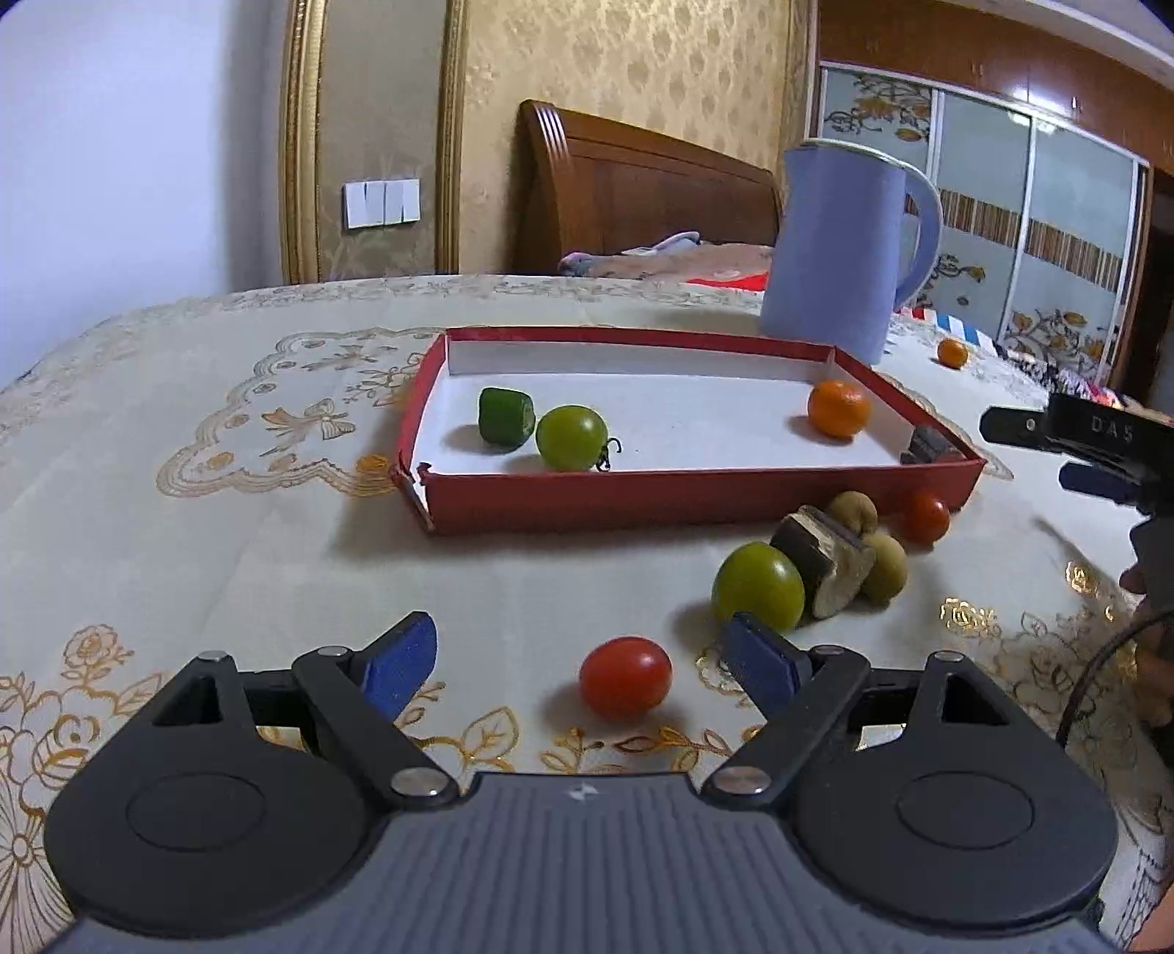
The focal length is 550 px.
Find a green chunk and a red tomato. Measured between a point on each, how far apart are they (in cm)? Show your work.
Green chunk: at (503, 412), depth ≈ 28.1 cm
Red tomato: at (625, 677), depth ≈ 15.1 cm
Difference across the image ≈ 10.7 cm
Depth difference = 28.1 - 15.1 = 13.0 cm
Total distance = √(difference across the image² + depth difference²) = √(10.7² + 13.0²) = 16.8 cm
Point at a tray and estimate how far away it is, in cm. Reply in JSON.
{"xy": [706, 415], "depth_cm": 35.1}
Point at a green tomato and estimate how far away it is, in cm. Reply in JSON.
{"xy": [760, 581], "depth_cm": 18.0}
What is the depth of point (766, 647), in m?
0.109
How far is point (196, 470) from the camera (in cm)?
25.5
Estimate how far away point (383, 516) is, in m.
0.236
